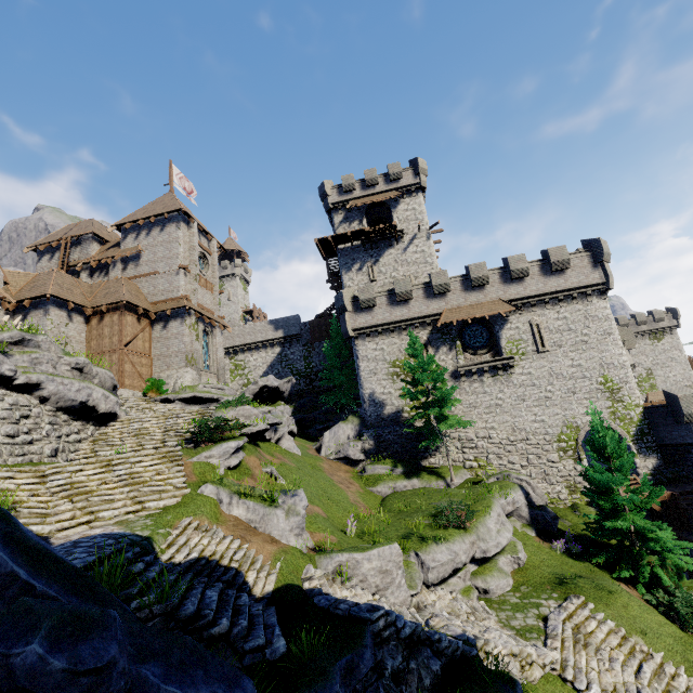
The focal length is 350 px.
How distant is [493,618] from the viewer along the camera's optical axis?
12.9m

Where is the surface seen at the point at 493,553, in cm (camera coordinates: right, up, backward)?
(640, -905, -1512)

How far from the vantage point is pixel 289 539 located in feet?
36.6

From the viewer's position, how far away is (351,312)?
29000mm

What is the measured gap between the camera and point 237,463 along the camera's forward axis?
15.3 metres

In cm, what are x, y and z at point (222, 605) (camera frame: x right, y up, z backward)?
(-247, -516, -689)

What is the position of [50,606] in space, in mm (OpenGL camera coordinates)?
(-3060, -2691, -3580)

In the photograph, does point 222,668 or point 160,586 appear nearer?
point 222,668

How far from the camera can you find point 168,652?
15.4 feet

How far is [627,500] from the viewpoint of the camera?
1586 centimetres

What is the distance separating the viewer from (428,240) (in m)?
35.3

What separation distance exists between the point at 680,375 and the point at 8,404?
74.2 metres

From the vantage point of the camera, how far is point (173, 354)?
27766 mm

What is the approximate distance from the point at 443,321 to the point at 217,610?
77.2 feet

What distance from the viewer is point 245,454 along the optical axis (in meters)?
15.4

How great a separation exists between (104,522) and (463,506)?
14.1 metres

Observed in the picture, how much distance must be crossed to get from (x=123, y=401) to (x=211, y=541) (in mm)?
15712

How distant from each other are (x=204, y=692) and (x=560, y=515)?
2357cm

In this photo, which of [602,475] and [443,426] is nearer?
[602,475]

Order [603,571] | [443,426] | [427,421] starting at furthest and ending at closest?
[427,421], [443,426], [603,571]

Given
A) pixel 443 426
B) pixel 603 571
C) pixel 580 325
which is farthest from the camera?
pixel 580 325

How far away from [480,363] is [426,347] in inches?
166

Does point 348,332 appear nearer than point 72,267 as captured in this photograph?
Yes
